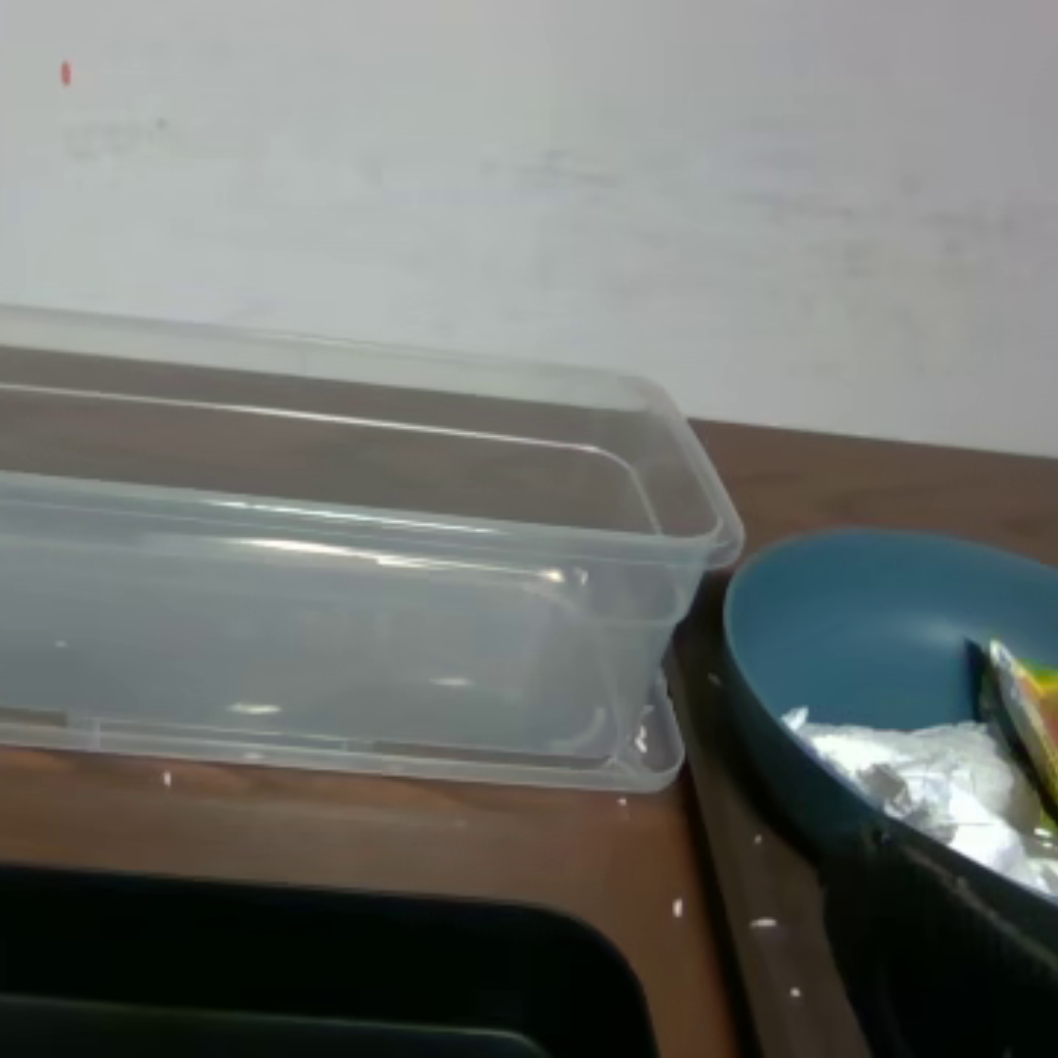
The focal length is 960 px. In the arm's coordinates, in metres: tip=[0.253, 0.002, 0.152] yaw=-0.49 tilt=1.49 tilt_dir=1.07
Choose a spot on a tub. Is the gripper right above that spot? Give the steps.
Tub: pixel (210, 545)
Going straight down, the gripper lands: below the picture
Gap right in the picture ≈ -0.048 m
Gap up in the picture ≈ 0.196 m
Picture right, in the arm's axes = (cos(yaw), sin(yaw)) = (cos(-0.49), sin(-0.49)) = (0.882, -0.471)
Picture up, in the arm's axes = (-sin(yaw), cos(yaw)) = (0.471, 0.882)
Move = gap right * picture right + gap up * picture up = -0.048 * (0.882, -0.471) + 0.196 * (0.471, 0.882) = (0.050, 0.195) m
Target = tip + move = (0.253, 0.002) + (0.050, 0.195) = (0.303, 0.197) m
Length of the move = sqrt(0.050^2 + 0.195^2) = 0.201 m
Lined up (within 0.02 m)? 0.201 >= 0.02, so no
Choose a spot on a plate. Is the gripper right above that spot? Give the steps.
Plate: pixel (883, 630)
Going straight down, the gripper lands: below the picture
Gap right in the picture ≈ 0.231 m
Gap up in the picture ≈ 0.265 m
Picture right, in the arm's axes = (cos(yaw), sin(yaw)) = (cos(-0.49), sin(-0.49)) = (0.882, -0.471)
Picture up, in the arm's axes = (-sin(yaw), cos(yaw)) = (0.471, 0.882)
Move = gap right * picture right + gap up * picture up = 0.231 * (0.882, -0.471) + 0.265 * (0.471, 0.882) = (0.329, 0.125) m
Target = tip + move = (0.253, 0.002) + (0.329, 0.125) = (0.582, 0.127) m
Length of the move = sqrt(0.329^2 + 0.125^2) = 0.352 m
Lined up (within 0.02 m)? 0.352 >= 0.02, so no
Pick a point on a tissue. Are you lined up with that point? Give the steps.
Tissue: pixel (912, 771)
Going straight down, the gripper lands: below the picture
Gap right in the picture ≈ 0.184 m
Gap up in the picture ≈ 0.157 m
Picture right, in the arm's axes = (cos(yaw), sin(yaw)) = (cos(-0.49), sin(-0.49)) = (0.882, -0.471)
Picture up, in the arm's axes = (-sin(yaw), cos(yaw)) = (0.471, 0.882)
Move = gap right * picture right + gap up * picture up = 0.184 * (0.882, -0.471) + 0.157 * (0.471, 0.882) = (0.236, 0.052) m
Target = tip + move = (0.253, 0.002) + (0.236, 0.052) = (0.489, 0.054) m
Length of the move = sqrt(0.236^2 + 0.052^2) = 0.242 m
Lined up (within 0.02 m)? 0.242 >= 0.02, so no
